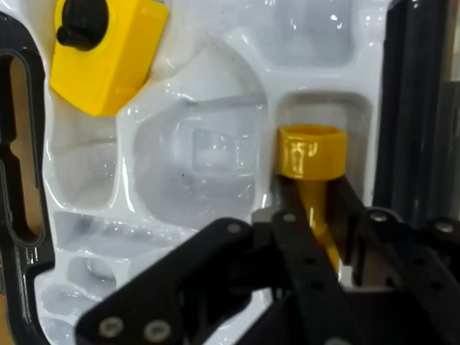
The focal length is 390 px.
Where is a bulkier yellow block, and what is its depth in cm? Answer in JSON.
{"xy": [109, 27], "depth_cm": 17.0}
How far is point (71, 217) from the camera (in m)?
0.20
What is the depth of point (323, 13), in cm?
16.9
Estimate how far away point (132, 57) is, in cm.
17.7
